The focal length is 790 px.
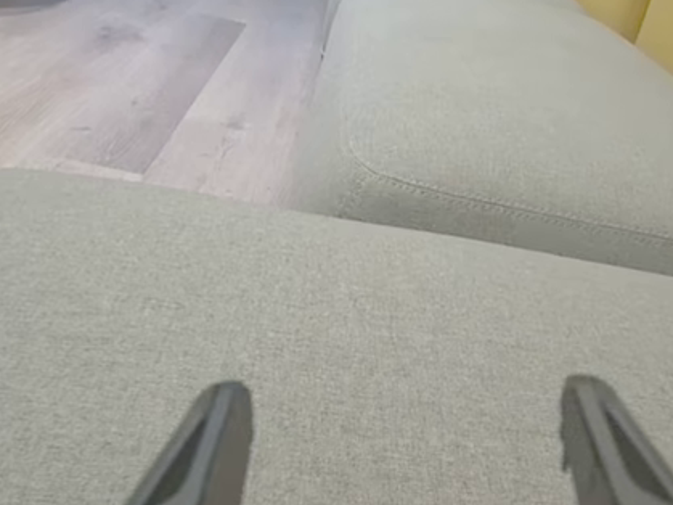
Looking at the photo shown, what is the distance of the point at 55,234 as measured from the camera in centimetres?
40.6

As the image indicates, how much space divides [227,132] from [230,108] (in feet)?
0.425

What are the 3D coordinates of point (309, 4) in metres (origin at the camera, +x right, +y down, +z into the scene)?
(-0.086, -0.809, 2.614)

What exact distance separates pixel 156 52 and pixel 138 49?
0.040 meters

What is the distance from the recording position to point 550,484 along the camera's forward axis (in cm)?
28.0

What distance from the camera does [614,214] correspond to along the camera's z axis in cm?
66.9

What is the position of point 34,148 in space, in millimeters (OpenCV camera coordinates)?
(-489, -167, 1323)

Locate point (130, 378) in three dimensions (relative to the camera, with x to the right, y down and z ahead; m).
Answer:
(-0.078, 0.048, 0.304)

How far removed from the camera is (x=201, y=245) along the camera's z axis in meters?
0.413

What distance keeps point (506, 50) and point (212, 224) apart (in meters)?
0.662

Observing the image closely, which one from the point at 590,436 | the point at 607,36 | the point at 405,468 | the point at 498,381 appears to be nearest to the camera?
the point at 590,436

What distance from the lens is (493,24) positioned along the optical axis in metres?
1.128

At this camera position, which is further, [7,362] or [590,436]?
[7,362]

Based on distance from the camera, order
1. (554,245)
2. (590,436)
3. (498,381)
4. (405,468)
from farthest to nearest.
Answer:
(554,245) → (498,381) → (405,468) → (590,436)

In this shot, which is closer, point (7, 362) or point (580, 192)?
point (7, 362)

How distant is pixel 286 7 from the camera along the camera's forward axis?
2.523 metres

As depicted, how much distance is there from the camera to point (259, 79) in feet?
5.995

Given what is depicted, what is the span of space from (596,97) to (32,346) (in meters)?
0.746

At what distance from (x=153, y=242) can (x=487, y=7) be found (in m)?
0.995

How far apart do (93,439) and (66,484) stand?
0.071ft

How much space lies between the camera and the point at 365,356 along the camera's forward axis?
0.335m

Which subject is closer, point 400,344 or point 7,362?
point 7,362

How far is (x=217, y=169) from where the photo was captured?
4.487 ft
